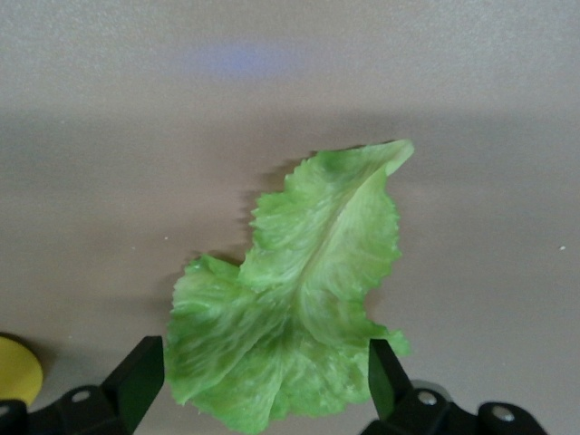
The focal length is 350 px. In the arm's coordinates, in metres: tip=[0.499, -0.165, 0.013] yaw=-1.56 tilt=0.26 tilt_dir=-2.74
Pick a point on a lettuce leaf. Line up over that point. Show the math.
Lettuce leaf: at (268, 334)
Where the gripper would land: (268, 338)
Error right in the picture ≈ 0.000 m
Error up in the picture ≈ 0.002 m
Picture right, in the arm's axes = (cos(yaw), sin(yaw)) = (cos(-1.56), sin(-1.56)) = (0.011, -1.000)
Picture up, in the arm's axes = (-sin(yaw), cos(yaw)) = (1.000, 0.011)
Move = error right · picture right + error up · picture up = 0.000 · (0.011, -1.000) + 0.002 · (1.000, 0.011) = (0.002, 0.000) m
Target = tip + move = (0.499, -0.165) + (0.002, 0.000) = (0.501, -0.165) m
Length of the move = √(0.002² + 0.000²) = 0.002 m
Lined up before the move (within 0.02 m)? 0.002 < 0.02, so yes
